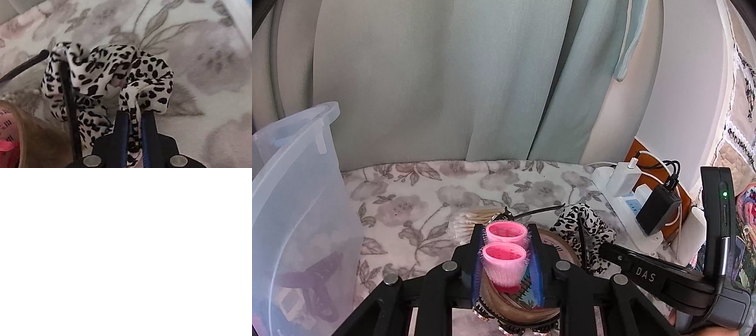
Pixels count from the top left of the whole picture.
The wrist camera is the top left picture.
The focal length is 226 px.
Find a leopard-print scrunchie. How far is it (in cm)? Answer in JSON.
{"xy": [113, 74], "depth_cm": 13.8}
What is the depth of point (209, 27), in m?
0.174
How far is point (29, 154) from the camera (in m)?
0.110
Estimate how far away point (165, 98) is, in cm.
13.4
